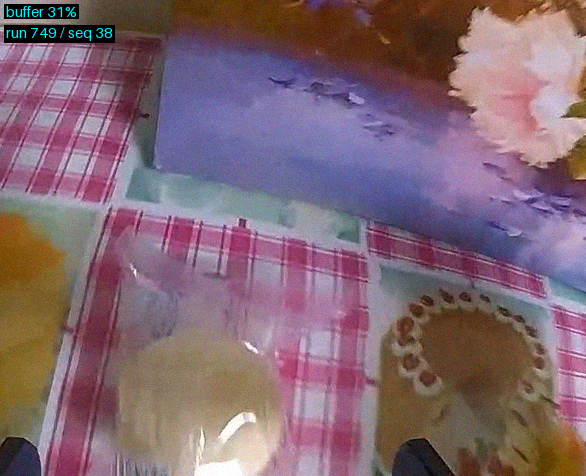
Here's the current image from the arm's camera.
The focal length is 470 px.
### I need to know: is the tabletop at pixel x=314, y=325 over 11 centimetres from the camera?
Yes

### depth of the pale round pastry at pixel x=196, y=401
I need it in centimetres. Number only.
13.2

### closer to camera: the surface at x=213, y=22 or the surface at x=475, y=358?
surface at x=213, y=22

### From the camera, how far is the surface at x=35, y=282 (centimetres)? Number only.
17.4

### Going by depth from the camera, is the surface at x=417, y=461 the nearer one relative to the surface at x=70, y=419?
Yes

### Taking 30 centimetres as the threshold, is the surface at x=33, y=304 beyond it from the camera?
No

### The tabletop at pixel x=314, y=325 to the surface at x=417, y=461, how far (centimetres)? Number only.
10.6

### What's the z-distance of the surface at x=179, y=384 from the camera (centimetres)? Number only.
13.2

